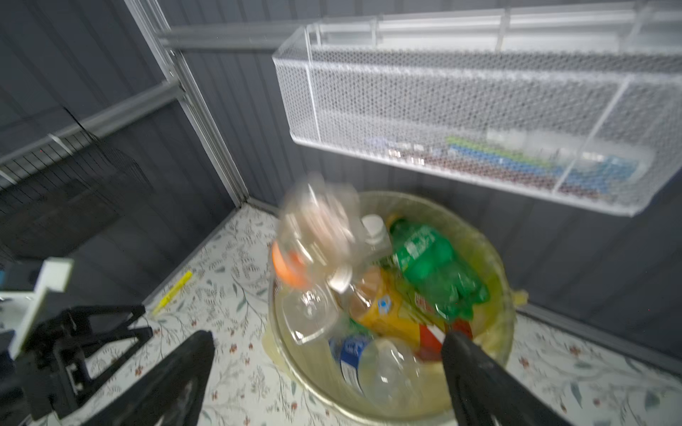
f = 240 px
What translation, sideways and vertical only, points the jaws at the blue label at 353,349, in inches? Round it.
1 inch right; 6 inches down
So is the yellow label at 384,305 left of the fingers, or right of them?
Right
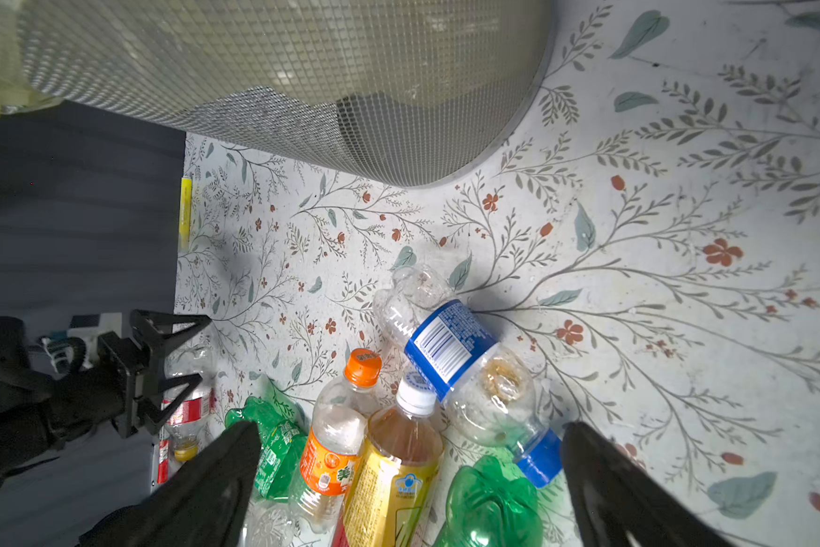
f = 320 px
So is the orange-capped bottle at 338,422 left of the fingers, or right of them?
Left
